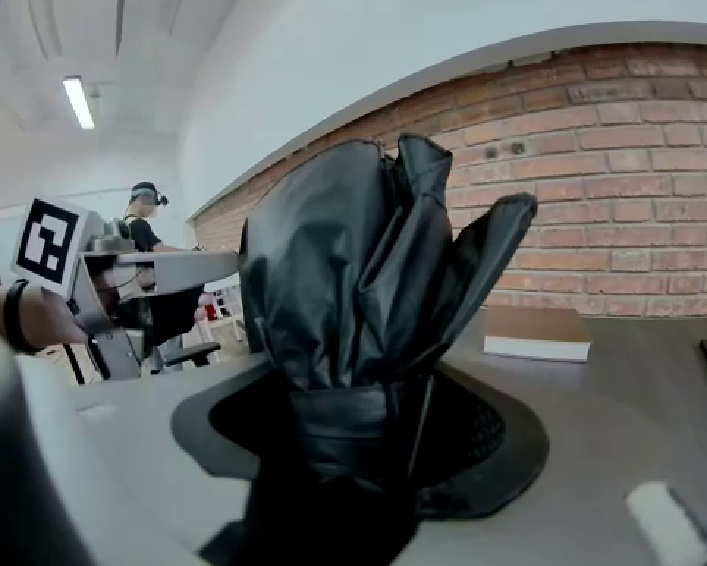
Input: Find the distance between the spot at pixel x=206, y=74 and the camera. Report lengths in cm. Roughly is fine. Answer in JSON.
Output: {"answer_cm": 136}
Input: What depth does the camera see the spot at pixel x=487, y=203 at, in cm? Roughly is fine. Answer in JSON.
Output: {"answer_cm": 52}
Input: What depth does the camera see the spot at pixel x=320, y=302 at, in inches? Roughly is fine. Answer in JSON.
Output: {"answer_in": 3}
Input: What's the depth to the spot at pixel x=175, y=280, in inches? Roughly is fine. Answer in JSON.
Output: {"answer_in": 6}
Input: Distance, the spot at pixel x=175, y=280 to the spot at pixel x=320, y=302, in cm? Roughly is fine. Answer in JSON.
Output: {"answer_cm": 16}
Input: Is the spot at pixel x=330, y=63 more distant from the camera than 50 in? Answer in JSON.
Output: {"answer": false}
